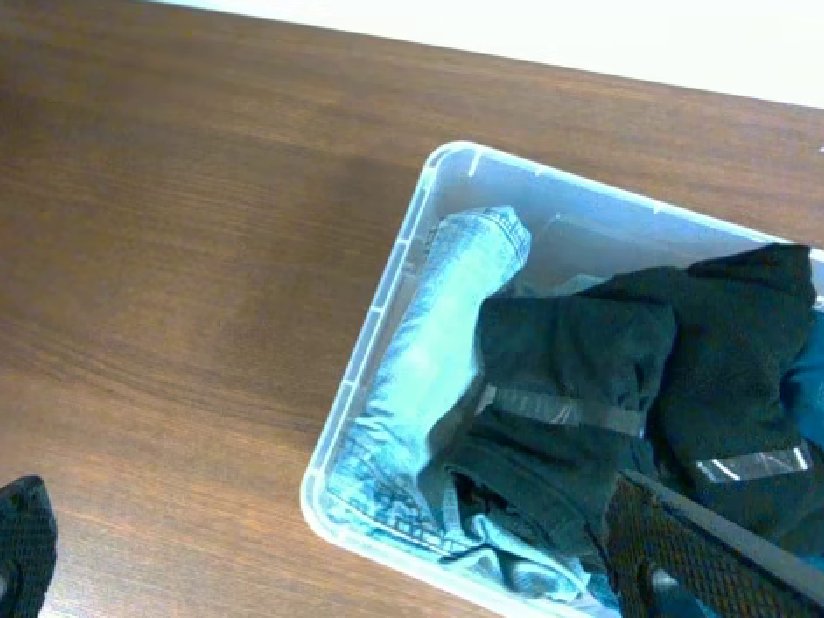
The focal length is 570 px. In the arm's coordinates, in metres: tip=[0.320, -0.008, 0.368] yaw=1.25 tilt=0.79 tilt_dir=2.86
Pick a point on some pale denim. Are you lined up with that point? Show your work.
Pale denim: at (392, 494)
Spot straight below the gripper: (350, 501)
Gap right in the picture ≈ 0.025 m
Gap up in the picture ≈ 0.004 m
Picture right, in the arm's axes = (cos(yaw), sin(yaw)) = (cos(1.25), sin(1.25)) = (0.315, 0.949)
Picture up, in the arm's axes = (-sin(yaw), cos(yaw)) = (-0.949, 0.315)
Move = gap right * picture right + gap up * picture up = 0.025 * (0.315, 0.949) + 0.004 * (-0.949, 0.315) = (0.004, 0.025) m
Goal = tip + move = (0.320, -0.008) + (0.004, 0.025) = (0.324, 0.017) m
Length of the move = sqrt(0.004^2 + 0.025^2) = 0.025 m
Lined up (within 0.02 m)? 0.025 >= 0.02, so no
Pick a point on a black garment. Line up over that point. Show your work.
Black garment: at (574, 349)
Spot straight below the gripper: (350, 501)
Gap right in the picture ≈ 0.134 m
Gap up in the picture ≈ 0.087 m
Picture right, in the arm's axes = (cos(yaw), sin(yaw)) = (cos(1.25), sin(1.25)) = (0.315, 0.949)
Picture up, in the arm's axes = (-sin(yaw), cos(yaw)) = (-0.949, 0.315)
Move = gap right * picture right + gap up * picture up = 0.134 * (0.315, 0.949) + 0.087 * (-0.949, 0.315) = (-0.040, 0.155) m
Goal = tip + move = (0.320, -0.008) + (-0.040, 0.155) = (0.280, 0.147) m
Length of the move = sqrt((-0.040)^2 + 0.155^2) = 0.160 m
Already lined up (within 0.02 m)? 0.160 >= 0.02, so no
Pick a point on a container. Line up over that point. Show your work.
Container: at (606, 231)
Spot straight below the gripper: (350, 501)
Gap right in the picture ≈ 0.186 m
Gap up in the picture ≈ 0.185 m
Picture right, in the arm's axes = (cos(yaw), sin(yaw)) = (cos(1.25), sin(1.25)) = (0.315, 0.949)
Picture up, in the arm's axes = (-sin(yaw), cos(yaw)) = (-0.949, 0.315)
Move = gap right * picture right + gap up * picture up = 0.186 * (0.315, 0.949) + 0.185 * (-0.949, 0.315) = (-0.117, 0.235) m
Goal = tip + move = (0.320, -0.008) + (-0.117, 0.235) = (0.203, 0.227) m
Length of the move = sqrt((-0.117)^2 + 0.235^2) = 0.263 m
Already lined up (within 0.02 m)? 0.263 >= 0.02, so no
